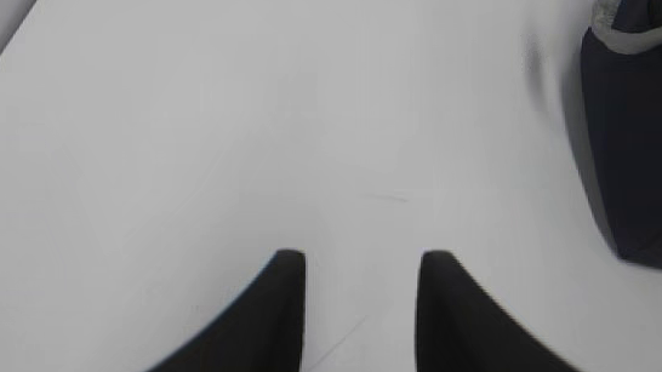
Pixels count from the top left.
Q1. Which horizontal and vertical shift centers the end effector on the grey webbing handle at pixel (626, 43)? A rough figure will do. Write numbers in words.
A1. Right: six inches, then up: zero inches.

Q2. Figure out whether the bag at pixel (661, 47) lies left or right of the hand.
A2. Right.

Q3. Along the gripper's pointing direction, how far is the fingertip plane from the grey webbing handle at pixel (626, 43)? A rough figure will do. Write numbers in words.
A3. Eleven inches.

Q4. Along the gripper's pointing direction, would the bag at pixel (661, 47) lie beyond a 20 inches advance? (yes/no)
A4. No.

